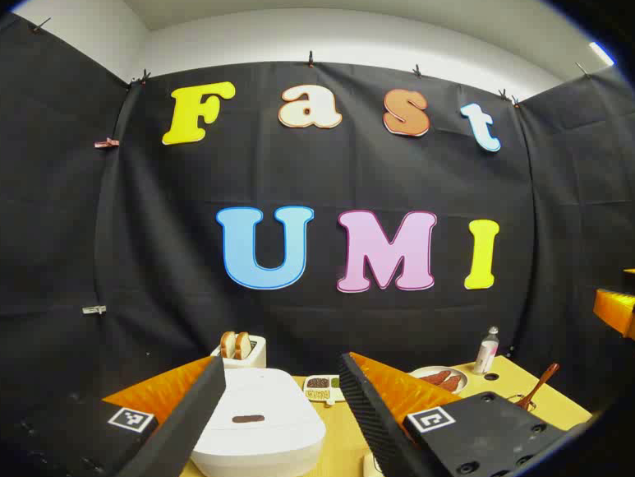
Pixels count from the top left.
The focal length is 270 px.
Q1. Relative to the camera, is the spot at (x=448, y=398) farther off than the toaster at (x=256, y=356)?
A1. no

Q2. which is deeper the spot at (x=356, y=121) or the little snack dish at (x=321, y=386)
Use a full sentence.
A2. Measured from the camera, the farther of the spot at (x=356, y=121) and the little snack dish at (x=321, y=386) is the spot at (x=356, y=121).

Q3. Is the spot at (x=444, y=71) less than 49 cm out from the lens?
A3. no

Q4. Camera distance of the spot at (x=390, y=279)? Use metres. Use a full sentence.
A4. From where the picture was taken, the spot at (x=390, y=279) is about 0.91 m away.

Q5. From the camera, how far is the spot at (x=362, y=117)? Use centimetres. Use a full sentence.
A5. The camera sees the spot at (x=362, y=117) at a depth of 92 cm.

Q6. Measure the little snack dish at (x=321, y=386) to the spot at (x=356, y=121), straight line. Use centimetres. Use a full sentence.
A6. The 3D distance between the little snack dish at (x=321, y=386) and the spot at (x=356, y=121) comes to 107 cm.

